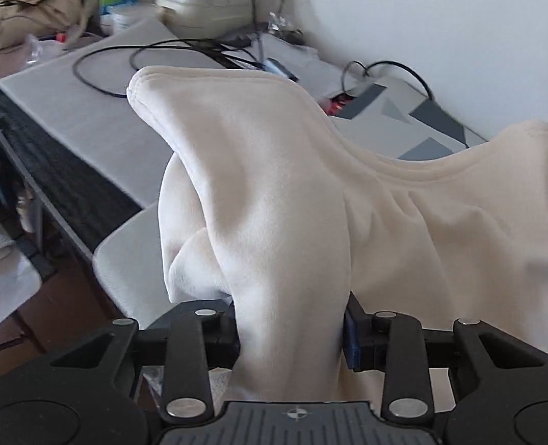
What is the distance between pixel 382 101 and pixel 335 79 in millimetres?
82

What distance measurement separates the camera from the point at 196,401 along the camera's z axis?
0.066 meters

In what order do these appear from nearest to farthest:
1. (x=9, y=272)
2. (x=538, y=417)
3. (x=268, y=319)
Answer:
(x=538, y=417) → (x=268, y=319) → (x=9, y=272)

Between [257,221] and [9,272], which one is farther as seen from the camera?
[9,272]

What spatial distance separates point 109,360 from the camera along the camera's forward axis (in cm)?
7.7

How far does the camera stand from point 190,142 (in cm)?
13.8

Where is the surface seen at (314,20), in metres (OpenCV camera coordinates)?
(0.080, -0.415, 0.700)

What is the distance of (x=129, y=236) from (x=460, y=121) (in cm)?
59.3

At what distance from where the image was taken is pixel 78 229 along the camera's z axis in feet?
1.031

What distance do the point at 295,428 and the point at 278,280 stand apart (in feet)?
0.191

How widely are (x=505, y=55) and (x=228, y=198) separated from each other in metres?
0.607

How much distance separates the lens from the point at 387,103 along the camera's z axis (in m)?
0.558

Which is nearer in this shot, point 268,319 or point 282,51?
point 268,319

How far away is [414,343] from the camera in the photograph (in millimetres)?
87

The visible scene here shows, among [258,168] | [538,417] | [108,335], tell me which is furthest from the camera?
[258,168]

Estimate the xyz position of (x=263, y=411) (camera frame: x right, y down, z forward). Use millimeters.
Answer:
(-2, 34, 63)

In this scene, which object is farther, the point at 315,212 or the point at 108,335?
the point at 315,212

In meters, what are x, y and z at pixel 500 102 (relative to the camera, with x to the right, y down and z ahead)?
(0.389, -0.206, 0.549)

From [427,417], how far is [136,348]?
69mm

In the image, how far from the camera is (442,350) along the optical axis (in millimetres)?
92

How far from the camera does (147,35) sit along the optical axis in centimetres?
49.1

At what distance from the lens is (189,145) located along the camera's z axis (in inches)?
5.41
